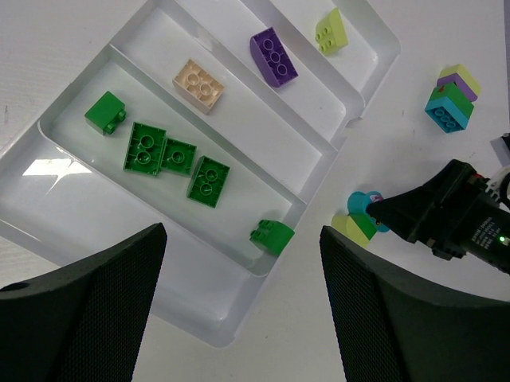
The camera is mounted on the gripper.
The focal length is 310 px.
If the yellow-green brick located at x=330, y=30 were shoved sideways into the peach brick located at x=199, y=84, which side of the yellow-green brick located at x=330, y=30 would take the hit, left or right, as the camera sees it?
Left
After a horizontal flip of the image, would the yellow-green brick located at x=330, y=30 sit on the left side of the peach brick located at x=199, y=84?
Yes
